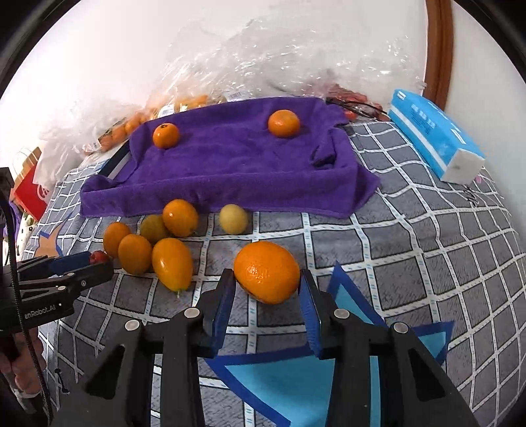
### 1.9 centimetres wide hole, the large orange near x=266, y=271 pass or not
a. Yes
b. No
b.

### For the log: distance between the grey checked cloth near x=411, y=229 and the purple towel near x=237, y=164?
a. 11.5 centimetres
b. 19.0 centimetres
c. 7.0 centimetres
b.

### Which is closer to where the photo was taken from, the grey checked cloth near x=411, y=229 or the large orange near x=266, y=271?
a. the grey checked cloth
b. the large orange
b.

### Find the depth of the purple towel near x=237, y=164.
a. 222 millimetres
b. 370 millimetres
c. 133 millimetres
a.

